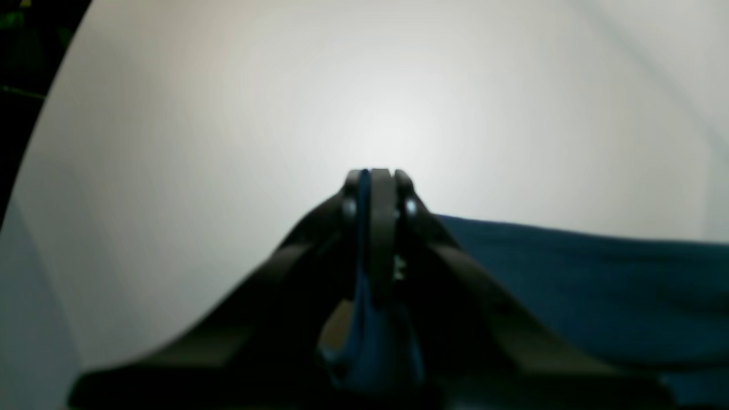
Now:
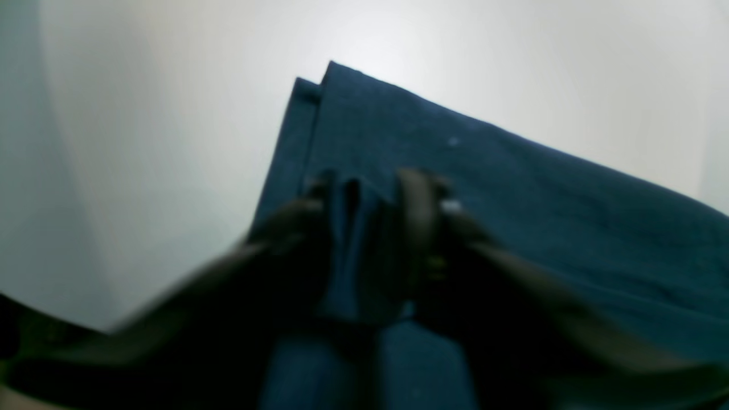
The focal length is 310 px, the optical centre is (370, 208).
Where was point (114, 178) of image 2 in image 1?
out of view
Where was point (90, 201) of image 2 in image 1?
out of view
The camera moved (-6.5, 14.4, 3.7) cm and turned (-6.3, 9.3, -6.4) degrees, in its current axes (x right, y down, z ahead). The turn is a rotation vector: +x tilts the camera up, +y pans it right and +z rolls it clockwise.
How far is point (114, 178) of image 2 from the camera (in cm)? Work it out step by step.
Same point in image 1: out of view, so can't triangulate
Depth by eye ≈ 13.0 cm
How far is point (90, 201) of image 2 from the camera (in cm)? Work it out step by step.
Same point in image 1: out of view, so can't triangulate
Depth by eye ≈ 12.7 cm
